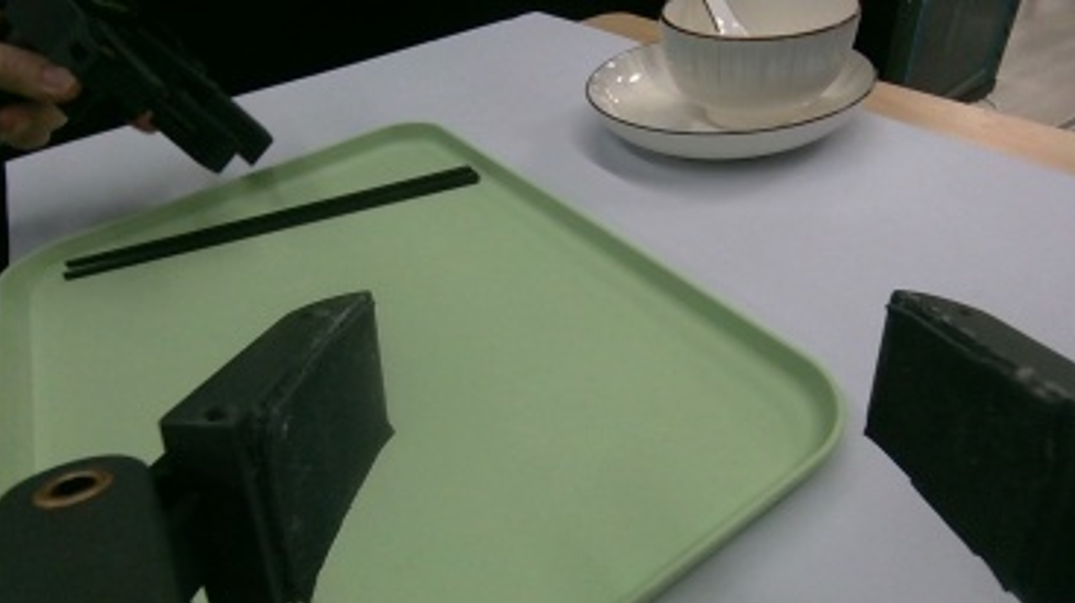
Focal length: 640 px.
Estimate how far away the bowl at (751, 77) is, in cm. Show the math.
True span ≈ 9.6 cm
Edges: (669, 64), (842, 64)
Span in the image = 842 - 669 = 173 px
Depth = focal length * true span / span in the image = 640 * 9.6 / 173 = 35.5 cm
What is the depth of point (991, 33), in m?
1.850
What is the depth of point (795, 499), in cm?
20.7
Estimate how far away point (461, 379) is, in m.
0.262
